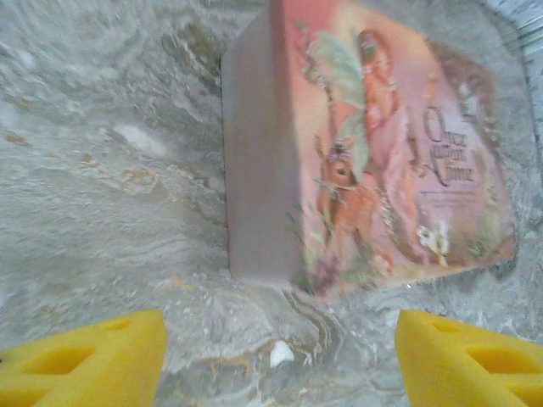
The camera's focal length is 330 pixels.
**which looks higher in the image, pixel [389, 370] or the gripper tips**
The gripper tips.

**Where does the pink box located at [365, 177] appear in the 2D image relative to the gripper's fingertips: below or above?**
Above.

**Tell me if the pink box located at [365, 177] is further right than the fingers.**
Yes.

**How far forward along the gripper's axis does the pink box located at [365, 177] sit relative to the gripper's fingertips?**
11.5cm.

